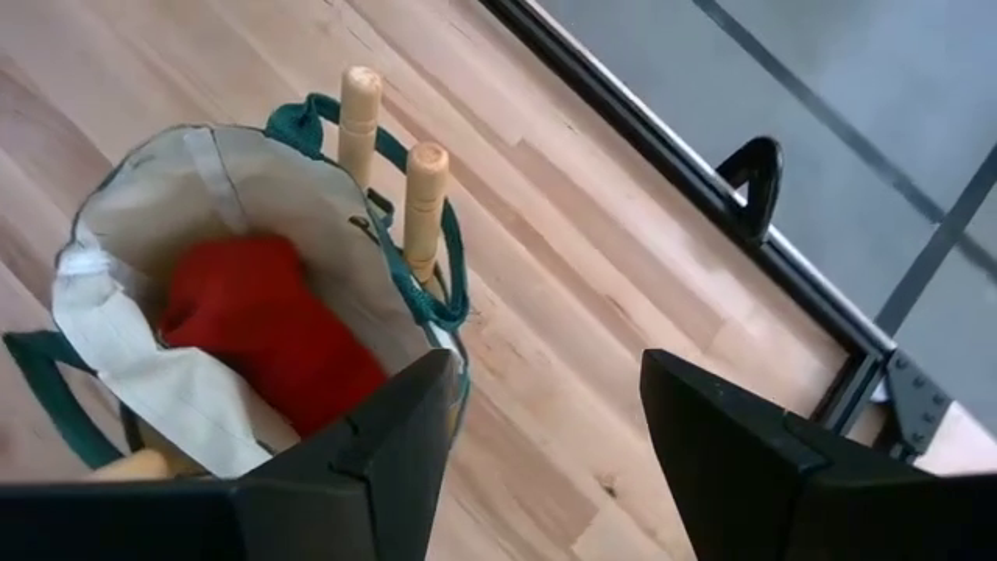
Which way should the end effector shift to line up with the soft red glove, left or right? Answer: left
How far in the gripper's pointing direction does the soft red glove lie beyond the fingertips? Answer: 14.6 cm
